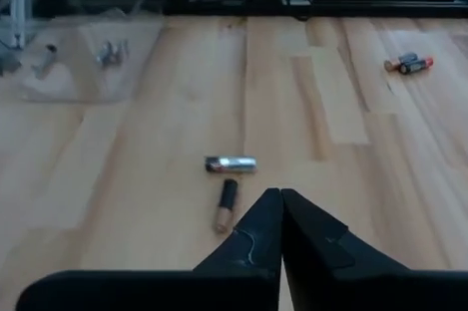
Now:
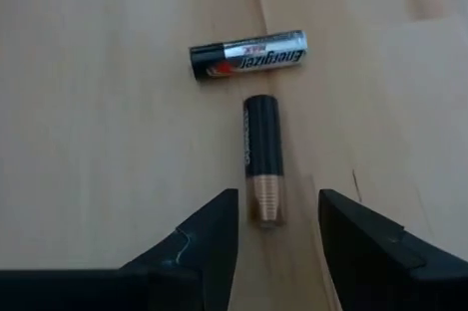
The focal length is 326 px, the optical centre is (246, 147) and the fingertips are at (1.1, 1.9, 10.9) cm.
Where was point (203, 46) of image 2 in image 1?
[211, 156]
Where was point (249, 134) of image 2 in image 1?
[222, 193]
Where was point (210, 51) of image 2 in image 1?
[213, 159]
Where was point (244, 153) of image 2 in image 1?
[218, 201]
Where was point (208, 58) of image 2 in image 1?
[212, 161]
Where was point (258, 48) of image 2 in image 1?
[235, 161]
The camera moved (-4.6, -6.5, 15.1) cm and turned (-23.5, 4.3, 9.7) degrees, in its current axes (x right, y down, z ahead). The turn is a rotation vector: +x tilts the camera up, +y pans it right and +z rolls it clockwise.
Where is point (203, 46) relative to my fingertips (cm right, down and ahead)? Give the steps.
Same point in image 1: (211, 156)
Lens distortion: small, but the point shifts too little to triangulate reliably
Estimated depth ≈ 13.4 cm
Right of the camera = (x − centre x) × depth ÷ focal length = (203 − 246) × 13.4 ÷ 326 = -1.8 cm
Down from the camera = (y − centre y) × depth ÷ focal length = (46 − 147) × 13.4 ÷ 326 = -4.2 cm
From the fingertips = (right, down, depth) − fingertips = (-1.8, -4.2, 13.4) − (1.1, 1.9, 10.9) = (-2.9, -6.1, 2.5) cm
Would closing now pinch that exact spot? no
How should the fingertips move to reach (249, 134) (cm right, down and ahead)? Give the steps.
Same point in image 1: (222, 193)
Lens distortion: small
Corrected for the turn = (222, 193) rotated by (23.5, -4.3, -9.7) degrees = (193, 63)
Parallax in y = 63 − 134 = -71 px
Pixels from centre = 63 − 147 = -84 px
Depth = (focal length × move down − pixels from centre × move ahead) ÷ parallax = (326 × (-6.5) − (-84) × 15.1) ÷ (-71) = (-2119 − (-1268.4)) ÷ (-71) = -850.6 ÷ (-71) = 12.0 cm
Right of the camera = (x − centre x) × depth ÷ focal length = (249 − 246) × 12.0 ÷ 326 = 0.1 cm
Down from the camera = (y − centre y) × depth ÷ focal length = (134 − 147) × 12.0 ÷ 326 = -0.5 cm
From the fingertips = (right, down, depth) − fingertips = (0.1, -0.5, 12.0) − (1.1, 1.9, 10.9) = (-1.0, -2.4, 1.1) cm
Would closing now pinch that exact spot? no
